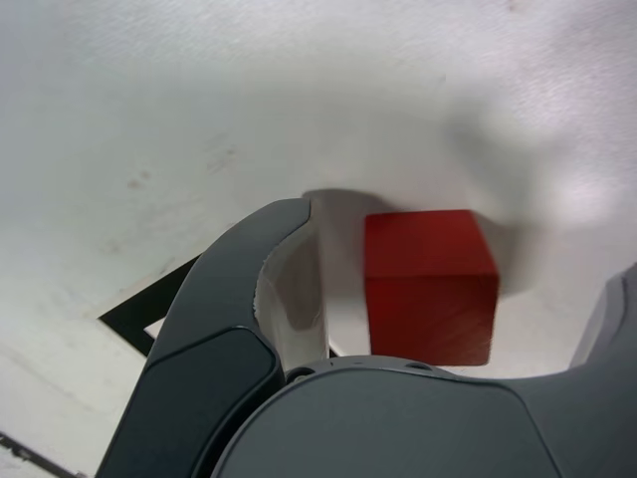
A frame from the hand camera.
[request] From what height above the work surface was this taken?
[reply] It's 135 millimeters up.
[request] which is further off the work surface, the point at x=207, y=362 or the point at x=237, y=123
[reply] It's the point at x=207, y=362.
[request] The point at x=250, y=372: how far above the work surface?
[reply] It's 93 millimeters up.
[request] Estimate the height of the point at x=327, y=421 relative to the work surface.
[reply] Its height is 103 millimeters.
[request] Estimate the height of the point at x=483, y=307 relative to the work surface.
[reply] It's 41 millimeters up.
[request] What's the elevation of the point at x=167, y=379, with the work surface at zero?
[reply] Its height is 95 millimeters.
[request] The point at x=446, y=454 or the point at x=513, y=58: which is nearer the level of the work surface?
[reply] It's the point at x=513, y=58.
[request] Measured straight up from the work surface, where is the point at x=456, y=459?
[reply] It's 107 millimeters up.
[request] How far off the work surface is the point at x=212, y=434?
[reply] It's 104 millimeters up.
